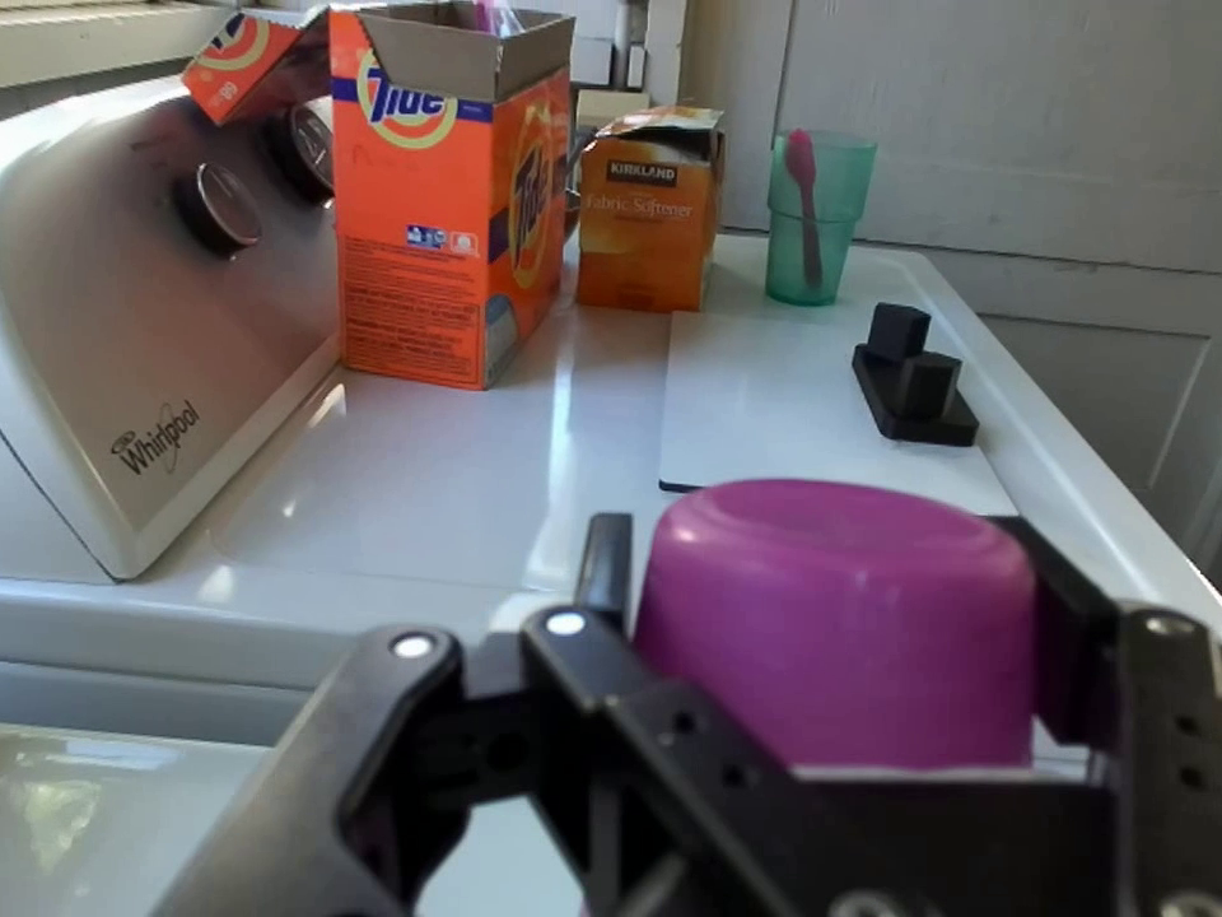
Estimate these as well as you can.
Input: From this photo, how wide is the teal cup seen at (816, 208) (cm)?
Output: 7.5 centimetres.
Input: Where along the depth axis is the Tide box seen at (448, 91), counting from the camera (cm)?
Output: 53.0 centimetres.
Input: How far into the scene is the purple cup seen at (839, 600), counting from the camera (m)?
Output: 0.122 metres.
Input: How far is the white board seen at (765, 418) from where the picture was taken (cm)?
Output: 60.6 centimetres.
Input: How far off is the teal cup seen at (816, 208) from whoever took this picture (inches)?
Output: 31.8 inches.
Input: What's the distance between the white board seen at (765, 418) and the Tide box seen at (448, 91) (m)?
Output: 0.275 metres.
